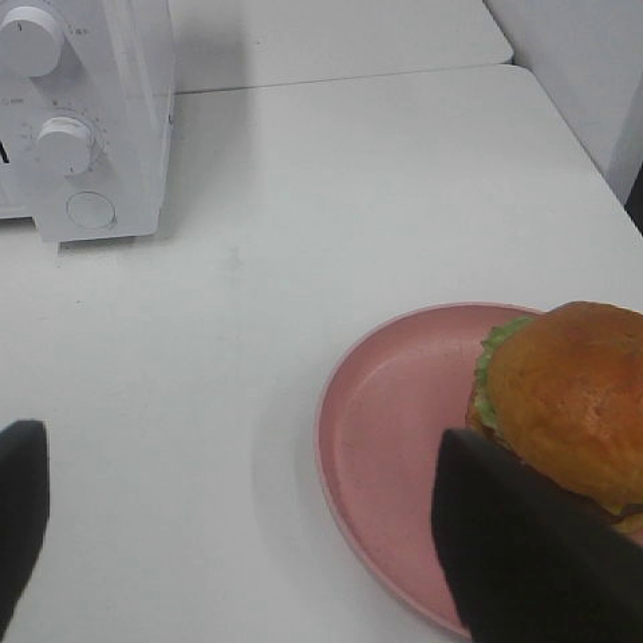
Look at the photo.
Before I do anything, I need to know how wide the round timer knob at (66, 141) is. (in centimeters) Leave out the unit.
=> 3.6
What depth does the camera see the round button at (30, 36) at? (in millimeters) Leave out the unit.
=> 387
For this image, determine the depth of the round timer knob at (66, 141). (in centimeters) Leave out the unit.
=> 43.8
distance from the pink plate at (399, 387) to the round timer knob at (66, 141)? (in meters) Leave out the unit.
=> 0.265
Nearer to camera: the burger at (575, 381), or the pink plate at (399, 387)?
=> burger
